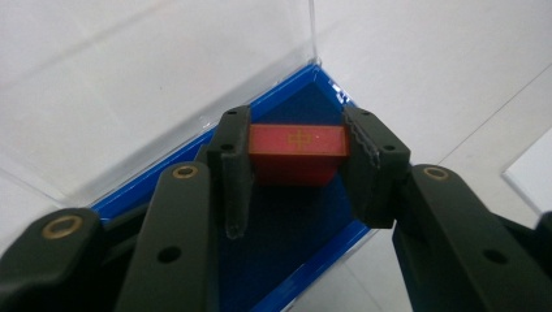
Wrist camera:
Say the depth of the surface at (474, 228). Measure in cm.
5.7
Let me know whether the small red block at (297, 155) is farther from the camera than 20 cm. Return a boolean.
False
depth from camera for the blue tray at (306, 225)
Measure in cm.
12.6
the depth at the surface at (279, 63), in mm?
170
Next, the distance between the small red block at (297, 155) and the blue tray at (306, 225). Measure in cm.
4.7
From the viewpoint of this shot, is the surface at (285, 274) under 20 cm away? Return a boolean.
True
